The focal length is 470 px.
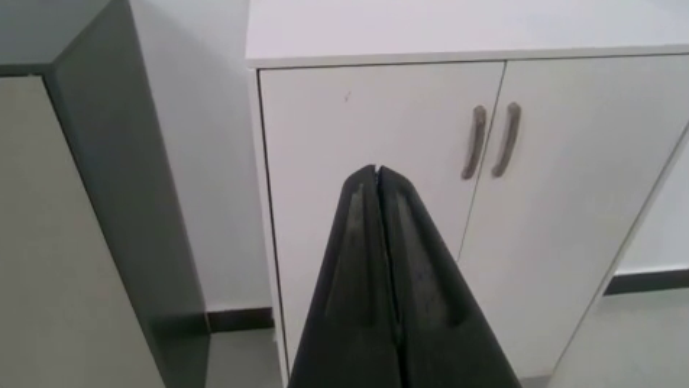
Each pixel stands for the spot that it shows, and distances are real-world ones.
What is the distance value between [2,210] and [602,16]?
0.628 m

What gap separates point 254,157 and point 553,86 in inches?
16.84

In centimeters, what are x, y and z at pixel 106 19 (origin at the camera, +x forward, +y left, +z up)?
(49.0, 24.8, 18.2)

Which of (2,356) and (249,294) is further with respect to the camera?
(249,294)

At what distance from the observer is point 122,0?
0.537 meters

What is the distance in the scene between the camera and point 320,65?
0.398 meters

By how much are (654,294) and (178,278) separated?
3.179 ft

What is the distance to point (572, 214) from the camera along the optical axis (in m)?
0.549

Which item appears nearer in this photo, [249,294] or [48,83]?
[48,83]

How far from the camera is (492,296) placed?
623 millimetres

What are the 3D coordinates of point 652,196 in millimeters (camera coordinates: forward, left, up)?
(541, -353, -3)

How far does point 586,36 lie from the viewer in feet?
1.462

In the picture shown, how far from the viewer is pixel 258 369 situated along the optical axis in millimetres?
873

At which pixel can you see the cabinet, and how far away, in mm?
(485, 168), 488 mm

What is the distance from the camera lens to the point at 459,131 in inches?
17.89

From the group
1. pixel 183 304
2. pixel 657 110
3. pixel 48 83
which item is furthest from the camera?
pixel 183 304

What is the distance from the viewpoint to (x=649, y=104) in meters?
0.469

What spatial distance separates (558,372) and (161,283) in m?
0.619
